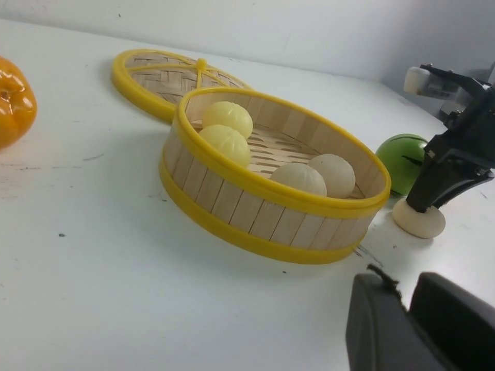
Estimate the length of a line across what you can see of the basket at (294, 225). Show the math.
Real span ≈ 19.7 cm
Edge pixels: (169, 134), (371, 220)
Span in the image = √((371 − 169)² + (220 − 134)²) = 220 px
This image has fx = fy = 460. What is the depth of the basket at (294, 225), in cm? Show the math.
Distance from the camera = focal length × real span ÷ span in the image = 460 × 19.7 ÷ 220 = 41.2 cm
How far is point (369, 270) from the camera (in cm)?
42.8
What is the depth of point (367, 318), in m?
0.098
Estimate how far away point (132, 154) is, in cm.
46.1
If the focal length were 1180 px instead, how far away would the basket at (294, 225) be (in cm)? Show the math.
Distance from the camera = focal length × real span ÷ span in the image = 1180 × 19.7 ÷ 220 = 105.7 cm
